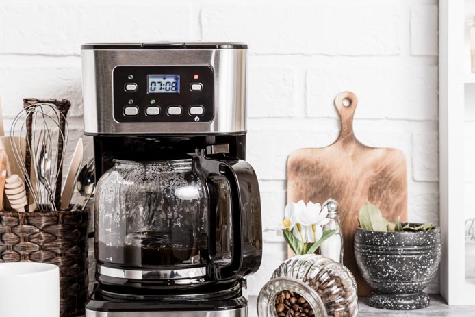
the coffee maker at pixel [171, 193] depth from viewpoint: 1.2 meters
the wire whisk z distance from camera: 1.4 meters
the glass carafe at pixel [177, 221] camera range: 1.2 meters
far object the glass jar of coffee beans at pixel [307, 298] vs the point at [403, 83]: the point at [403, 83]
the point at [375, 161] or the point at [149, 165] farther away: the point at [375, 161]
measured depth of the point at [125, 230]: 1.2 meters
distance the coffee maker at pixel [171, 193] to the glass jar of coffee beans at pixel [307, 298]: 0.2 meters
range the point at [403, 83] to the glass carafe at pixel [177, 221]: 0.4 meters
